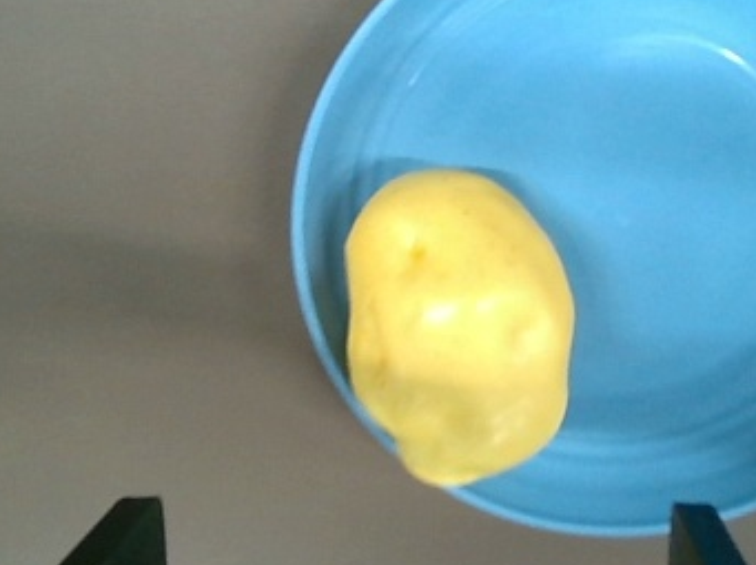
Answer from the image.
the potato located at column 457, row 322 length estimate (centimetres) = 9.0
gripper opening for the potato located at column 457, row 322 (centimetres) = 6.2
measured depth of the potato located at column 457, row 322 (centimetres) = 22.5
